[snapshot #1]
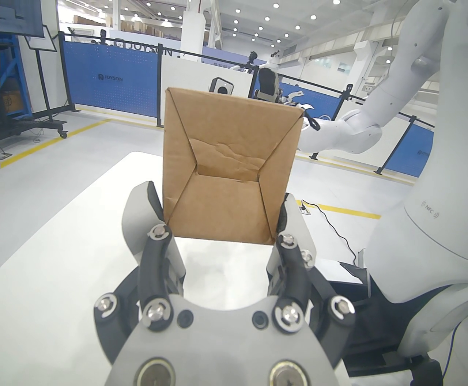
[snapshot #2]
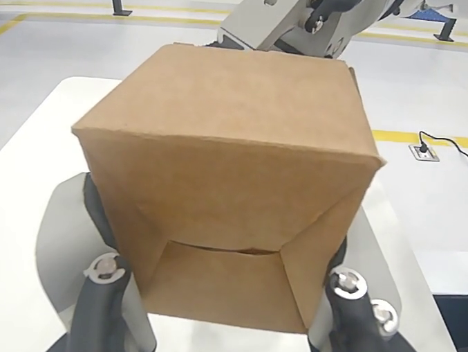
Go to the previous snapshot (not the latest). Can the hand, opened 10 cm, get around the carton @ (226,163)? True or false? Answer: True
